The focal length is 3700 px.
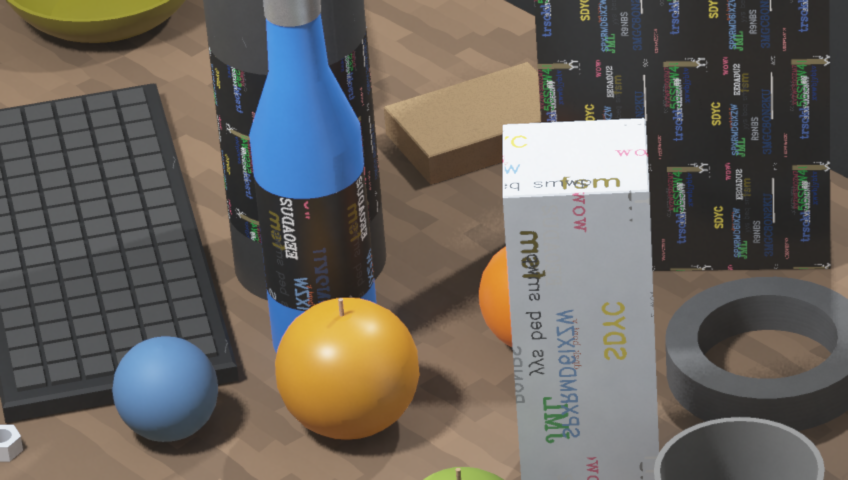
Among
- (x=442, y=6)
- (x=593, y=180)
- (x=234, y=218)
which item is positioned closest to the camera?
(x=593, y=180)

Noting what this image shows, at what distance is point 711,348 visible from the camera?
2038mm

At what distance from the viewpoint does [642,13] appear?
2.003m

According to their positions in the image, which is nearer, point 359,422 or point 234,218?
point 359,422

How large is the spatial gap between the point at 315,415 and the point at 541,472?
0.446 feet

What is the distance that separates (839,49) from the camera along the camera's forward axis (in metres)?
2.495

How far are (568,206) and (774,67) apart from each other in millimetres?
258

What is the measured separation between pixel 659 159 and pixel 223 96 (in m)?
0.245

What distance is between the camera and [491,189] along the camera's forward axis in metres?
2.180

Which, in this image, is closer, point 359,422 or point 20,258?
point 359,422

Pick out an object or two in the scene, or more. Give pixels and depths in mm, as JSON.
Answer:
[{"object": "ball", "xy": [165, 389], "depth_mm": 1966}]

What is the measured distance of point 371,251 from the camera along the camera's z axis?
2.035 metres

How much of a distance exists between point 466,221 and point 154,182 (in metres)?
0.187

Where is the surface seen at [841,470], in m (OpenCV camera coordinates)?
(0.219, 0.121, 1.944)

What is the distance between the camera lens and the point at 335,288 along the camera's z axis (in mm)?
2016

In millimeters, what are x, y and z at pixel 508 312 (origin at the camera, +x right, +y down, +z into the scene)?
(46, 39, 2013)

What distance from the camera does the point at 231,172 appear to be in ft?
6.787

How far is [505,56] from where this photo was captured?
2299 mm
